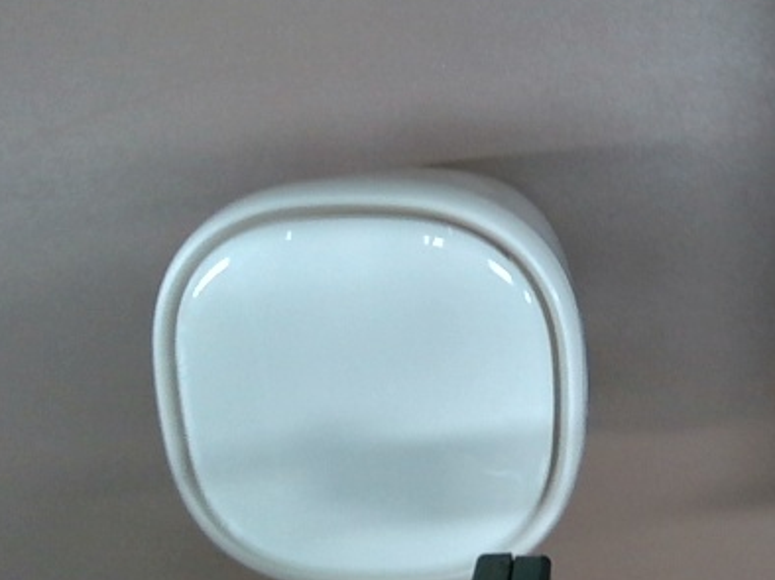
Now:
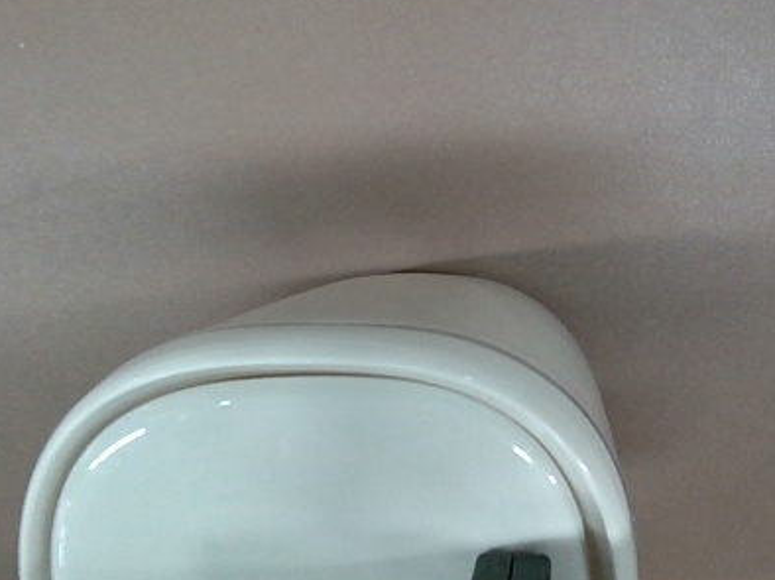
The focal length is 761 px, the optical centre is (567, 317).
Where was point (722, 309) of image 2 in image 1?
[667, 198]
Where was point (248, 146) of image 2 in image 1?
[282, 66]
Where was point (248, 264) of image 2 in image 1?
[283, 164]
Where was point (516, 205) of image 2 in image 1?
[499, 113]
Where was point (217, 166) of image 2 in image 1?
[257, 82]
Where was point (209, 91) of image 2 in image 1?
[250, 21]
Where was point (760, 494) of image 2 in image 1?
[700, 351]
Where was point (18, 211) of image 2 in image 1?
[95, 121]
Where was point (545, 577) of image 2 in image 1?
on the gripper
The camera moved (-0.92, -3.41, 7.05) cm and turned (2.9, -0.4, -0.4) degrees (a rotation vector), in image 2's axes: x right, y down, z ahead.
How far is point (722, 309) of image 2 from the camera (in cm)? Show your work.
In image 1: (667, 198)
Lens distortion: small
Corrected for the turn = (667, 198) rotated by (-2.9, 0.4, 0.4) degrees = (672, 238)
Shift in y = 238 − 309 = -71 px
Pixels from centre = 238 − 317 = -79 px
Depth = (focal length × move down − pixels from centre × move ahead) / shift = (761 × (-3.41) − (-79) × 7.05) / (-71) = (-2595.01 − (-556.95)) / (-71) = -2038.06 / (-71) = 28.7 cm
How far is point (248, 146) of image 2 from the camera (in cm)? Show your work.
In image 1: (282, 66)
Lens distortion: small
Corrected for the turn = (282, 66) rotated by (-2.9, 0.4, 0.4) degrees = (294, 107)
Shift in x = 294 − 248 = 46 px
Pixels from centre = 294 − 567 = -273 px
Depth = (focal length × move right − pixels from centre × move ahead) / shift = (761 × (-0.92) − (-273) × 7.05) / 46 = (-700.12 − (-1924.65)) / 46 = 1224.53 / 46 = 26.6 cm
